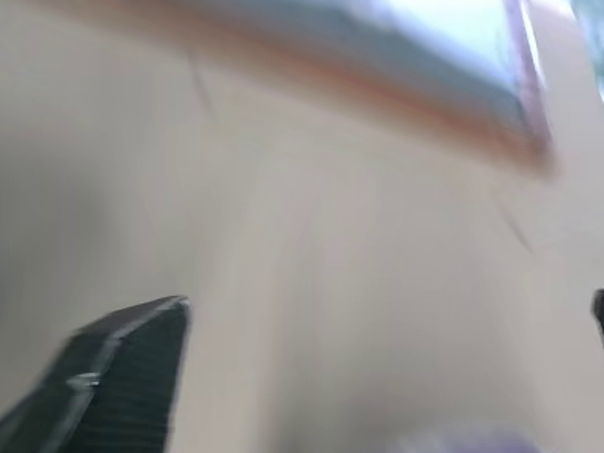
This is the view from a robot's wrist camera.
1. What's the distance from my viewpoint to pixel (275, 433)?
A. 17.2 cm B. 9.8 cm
A
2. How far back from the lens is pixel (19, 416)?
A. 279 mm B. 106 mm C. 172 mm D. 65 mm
D
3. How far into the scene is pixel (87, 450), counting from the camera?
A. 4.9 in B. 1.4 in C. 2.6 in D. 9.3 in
C
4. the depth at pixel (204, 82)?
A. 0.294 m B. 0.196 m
A
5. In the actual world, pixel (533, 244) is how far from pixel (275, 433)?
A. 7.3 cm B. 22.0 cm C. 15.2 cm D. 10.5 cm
C
